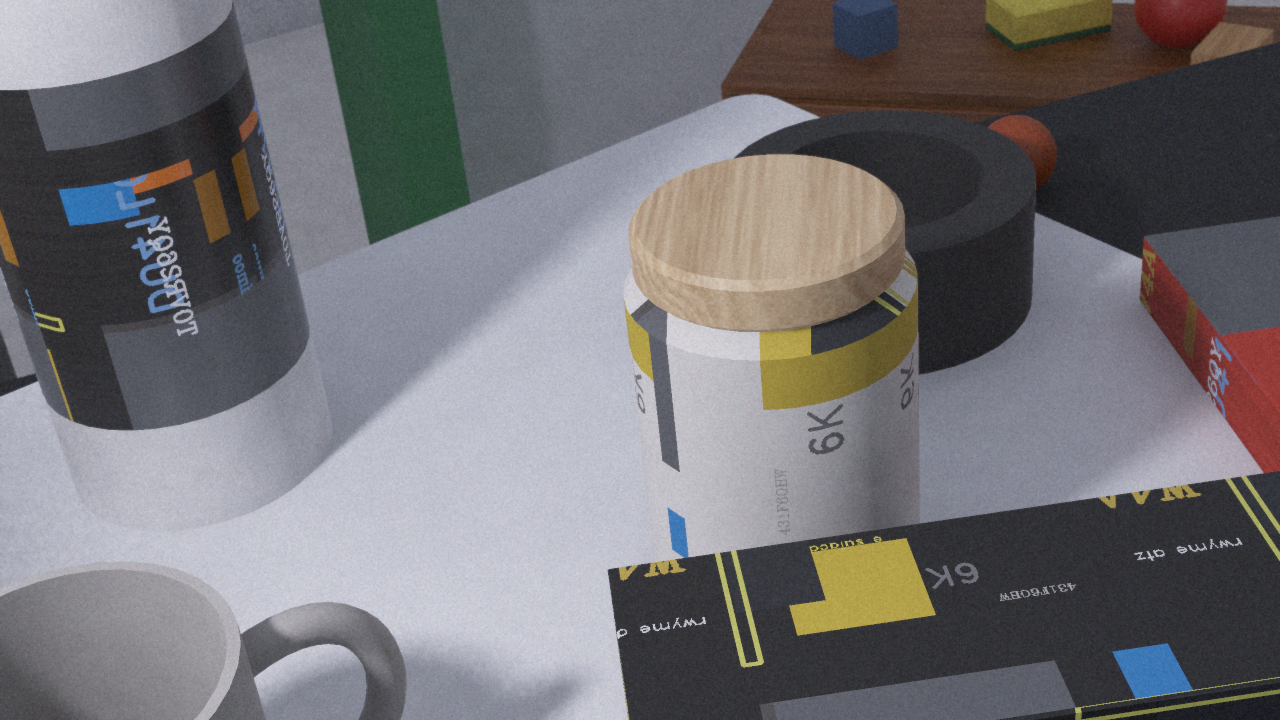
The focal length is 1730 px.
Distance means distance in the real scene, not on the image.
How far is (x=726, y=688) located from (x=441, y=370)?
27.5 cm

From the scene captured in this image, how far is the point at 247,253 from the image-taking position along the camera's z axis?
52.9 cm

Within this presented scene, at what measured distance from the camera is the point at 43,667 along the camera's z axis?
420mm

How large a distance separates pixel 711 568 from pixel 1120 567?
3.68 inches

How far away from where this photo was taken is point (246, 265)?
53.0 centimetres

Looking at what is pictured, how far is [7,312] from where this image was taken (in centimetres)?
253.4

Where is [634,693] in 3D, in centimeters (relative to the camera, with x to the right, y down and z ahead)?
(-0.1, 7.2, 37.5)

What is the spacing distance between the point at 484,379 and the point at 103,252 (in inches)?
6.15

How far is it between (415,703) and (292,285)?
0.150 m

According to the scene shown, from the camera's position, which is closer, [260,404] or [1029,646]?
[1029,646]

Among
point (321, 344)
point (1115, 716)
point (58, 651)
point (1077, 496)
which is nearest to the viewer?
point (1115, 716)

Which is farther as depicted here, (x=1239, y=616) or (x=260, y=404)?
(x=260, y=404)

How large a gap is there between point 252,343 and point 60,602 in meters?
0.142

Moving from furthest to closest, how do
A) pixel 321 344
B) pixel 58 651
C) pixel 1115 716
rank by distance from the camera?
1. pixel 321 344
2. pixel 58 651
3. pixel 1115 716

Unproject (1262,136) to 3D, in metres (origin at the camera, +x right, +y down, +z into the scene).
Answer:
(0.256, -0.092, 0.715)

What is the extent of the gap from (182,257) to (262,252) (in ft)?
0.099

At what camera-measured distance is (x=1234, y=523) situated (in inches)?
15.88

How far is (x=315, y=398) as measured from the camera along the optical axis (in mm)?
578

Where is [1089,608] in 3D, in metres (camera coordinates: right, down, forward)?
(0.100, 0.055, 0.384)

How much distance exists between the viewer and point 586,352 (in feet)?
2.051

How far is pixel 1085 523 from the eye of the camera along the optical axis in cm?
40.8

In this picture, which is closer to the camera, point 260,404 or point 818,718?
point 818,718

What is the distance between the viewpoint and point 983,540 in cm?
40.7
